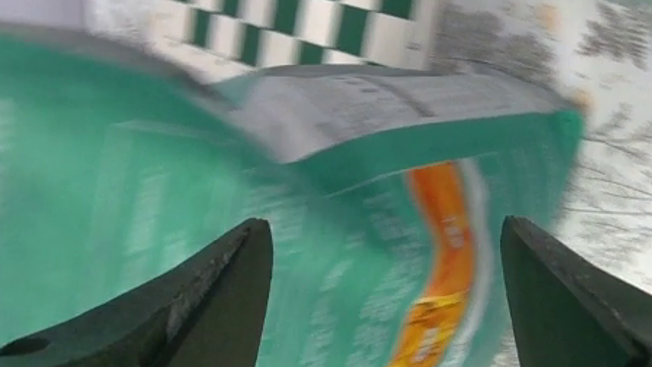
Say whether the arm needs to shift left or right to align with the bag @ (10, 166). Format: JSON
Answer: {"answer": "left"}
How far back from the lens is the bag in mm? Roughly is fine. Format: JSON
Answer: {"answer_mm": 172}
